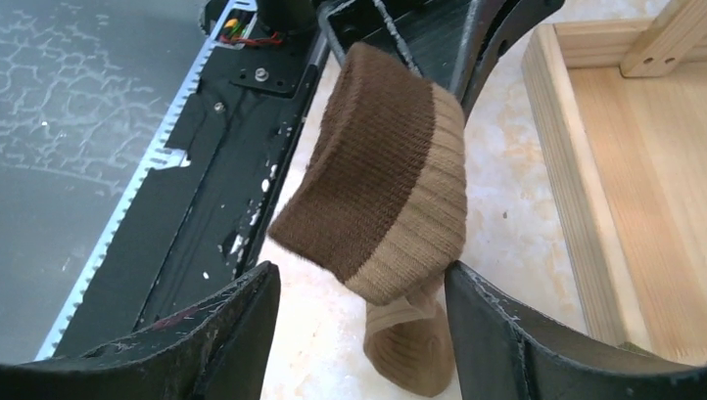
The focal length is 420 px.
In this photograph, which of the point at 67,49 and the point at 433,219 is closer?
the point at 433,219

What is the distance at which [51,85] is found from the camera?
1.488ft

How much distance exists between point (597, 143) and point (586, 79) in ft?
0.243

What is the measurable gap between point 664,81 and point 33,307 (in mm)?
614

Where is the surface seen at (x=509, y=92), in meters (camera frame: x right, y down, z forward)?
(0.158, -0.108, 0.423)

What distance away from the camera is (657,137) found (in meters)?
0.385

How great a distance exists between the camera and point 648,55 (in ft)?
1.264

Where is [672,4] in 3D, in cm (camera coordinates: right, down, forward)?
(27.1, -16.6, 34.8)

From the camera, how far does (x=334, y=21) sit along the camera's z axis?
164 millimetres

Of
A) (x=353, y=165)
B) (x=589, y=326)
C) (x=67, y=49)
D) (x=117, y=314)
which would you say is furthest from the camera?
(x=67, y=49)

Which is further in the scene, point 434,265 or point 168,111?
point 168,111

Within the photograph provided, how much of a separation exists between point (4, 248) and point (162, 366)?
0.417m

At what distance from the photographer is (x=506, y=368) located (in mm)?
81

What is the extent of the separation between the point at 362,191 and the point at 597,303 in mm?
272

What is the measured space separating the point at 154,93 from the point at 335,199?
0.395 metres

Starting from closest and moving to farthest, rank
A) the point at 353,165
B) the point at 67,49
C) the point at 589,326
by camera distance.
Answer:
the point at 353,165
the point at 589,326
the point at 67,49

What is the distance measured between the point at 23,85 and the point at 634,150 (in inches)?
24.13

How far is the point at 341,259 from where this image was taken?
0.399 ft

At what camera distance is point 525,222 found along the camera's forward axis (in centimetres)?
36.3

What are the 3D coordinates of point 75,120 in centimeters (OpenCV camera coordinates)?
(-27.5, -7.8, 43.3)

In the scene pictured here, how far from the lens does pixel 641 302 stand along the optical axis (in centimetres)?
32.3

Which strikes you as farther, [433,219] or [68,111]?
[68,111]

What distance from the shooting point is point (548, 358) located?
67 millimetres
